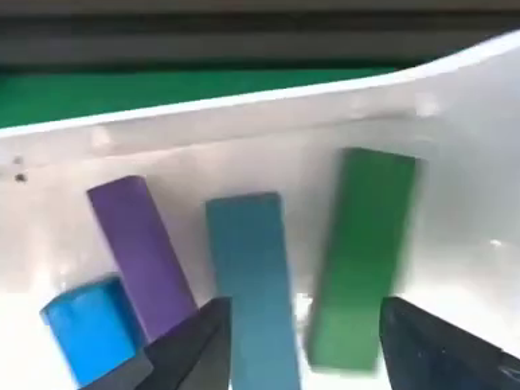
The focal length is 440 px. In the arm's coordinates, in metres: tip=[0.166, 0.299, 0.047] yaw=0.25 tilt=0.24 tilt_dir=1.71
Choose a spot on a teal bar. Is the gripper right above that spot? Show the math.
Teal bar: pixel (254, 312)
Spot straight below the gripper: (296, 283)
Error right in the image ≈ -0.014 m
Error up in the image ≈ -0.011 m
Image right, in the arm's axes = (cos(yaw), sin(yaw)) = (cos(0.25), sin(0.25)) = (0.969, 0.247)
Image up, in the arm's axes = (-sin(yaw), cos(yaw)) = (-0.247, 0.969)
Move = error right · image right + error up · image up = -0.014 · (0.969, 0.247) + (-0.011) · (-0.247, 0.969) = (-0.011, -0.014) m
Target = tip + move = (0.166, 0.299) + (-0.011, -0.014) = (0.155, 0.285) m
Length of the move = √((-0.011)² + (-0.014)²) = 0.018 m
Lined up (within 0.02 m)? 0.018 < 0.02, so yes
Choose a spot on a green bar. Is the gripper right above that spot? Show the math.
Green bar: pixel (359, 256)
Spot straight below the gripper: (296, 283)
Error right in the image ≈ 0.022 m
Error up in the image ≈ 0.008 m
Image right, in the arm's axes = (cos(yaw), sin(yaw)) = (cos(0.25), sin(0.25)) = (0.969, 0.247)
Image up, in the arm's axes = (-sin(yaw), cos(yaw)) = (-0.247, 0.969)
Move = error right · image right + error up · image up = 0.022 · (0.969, 0.247) + 0.008 · (-0.247, 0.969) = (0.019, 0.013) m
Target = tip + move = (0.166, 0.299) + (0.019, 0.013) = (0.185, 0.312) m
Length of the move = √(0.019² + 0.013²) = 0.023 m
Lined up (within 0.02 m)? 0.023 ≥ 0.02, so no
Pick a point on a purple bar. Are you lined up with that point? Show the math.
Purple bar: pixel (141, 256)
Spot straight below the gripper: (296, 283)
Error right in the image ≈ -0.049 m
Error up in the image ≈ 0.010 m
Image right, in the arm's axes = (cos(yaw), sin(yaw)) = (cos(0.25), sin(0.25)) = (0.969, 0.247)
Image up, in the arm's axes = (-sin(yaw), cos(yaw)) = (-0.247, 0.969)
Move = error right · image right + error up · image up = -0.049 · (0.969, 0.247) + 0.010 · (-0.247, 0.969) = (-0.050, -0.002) m
Target = tip + move = (0.166, 0.299) + (-0.050, -0.002) = (0.116, 0.297) m
Length of the move = √((-0.050)² + (-0.002)²) = 0.050 m
Lined up (within 0.02 m)? 0.050 ≥ 0.02, so no
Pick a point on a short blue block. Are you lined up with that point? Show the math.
Short blue block: pixel (92, 330)
Spot straight below the gripper: (296, 283)
Error right in the image ≈ -0.069 m
Error up in the image ≈ -0.014 m
Image right, in the arm's axes = (cos(yaw), sin(yaw)) = (cos(0.25), sin(0.25)) = (0.969, 0.247)
Image up, in the arm's axes = (-sin(yaw), cos(yaw)) = (-0.247, 0.969)
Move = error right · image right + error up · image up = -0.069 · (0.969, 0.247) + (-0.014) · (-0.247, 0.969) = (-0.063, -0.031) m
Target = tip + move = (0.166, 0.299) + (-0.063, -0.031) = (0.103, 0.268) m
Length of the move = √((-0.063)² + (-0.031)²) = 0.070 m
Lined up (within 0.02 m)? 0.070 ≥ 0.02, so no
